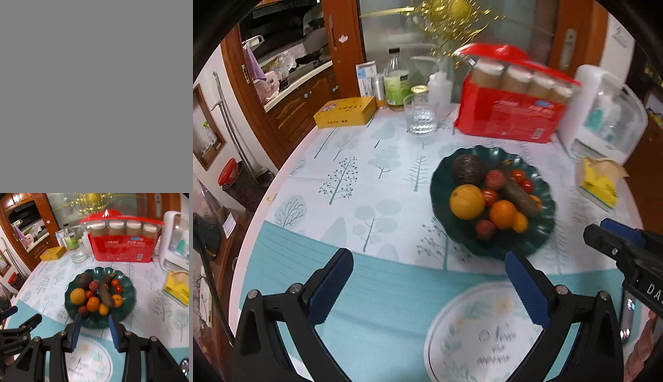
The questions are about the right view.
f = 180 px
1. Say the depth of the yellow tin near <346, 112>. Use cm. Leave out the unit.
42.4
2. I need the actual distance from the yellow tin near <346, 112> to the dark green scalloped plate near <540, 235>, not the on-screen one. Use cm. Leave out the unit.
54.0
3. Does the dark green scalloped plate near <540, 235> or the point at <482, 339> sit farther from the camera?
dark green scalloped plate near <540, 235>
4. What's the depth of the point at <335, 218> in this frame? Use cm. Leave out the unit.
29.5
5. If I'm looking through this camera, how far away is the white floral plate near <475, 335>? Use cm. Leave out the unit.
19.2
